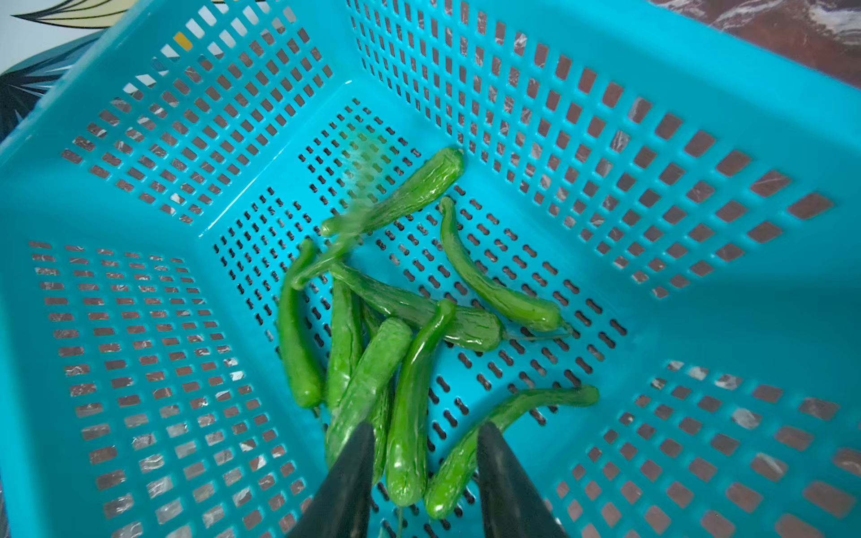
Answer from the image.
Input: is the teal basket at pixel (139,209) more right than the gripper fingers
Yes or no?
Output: No.
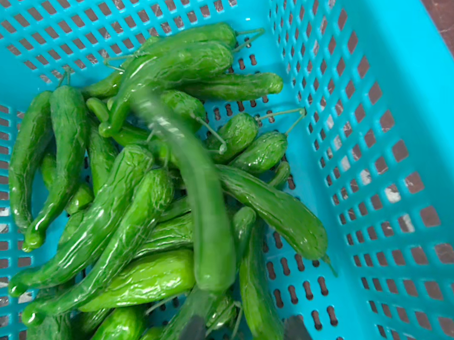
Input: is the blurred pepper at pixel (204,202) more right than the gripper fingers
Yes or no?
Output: No.
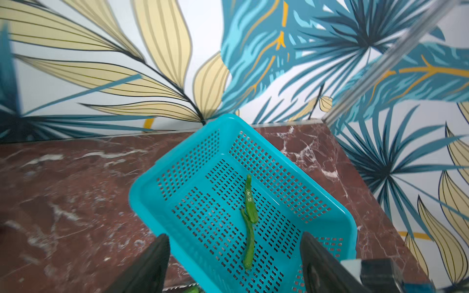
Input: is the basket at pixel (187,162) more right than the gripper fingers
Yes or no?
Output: No.
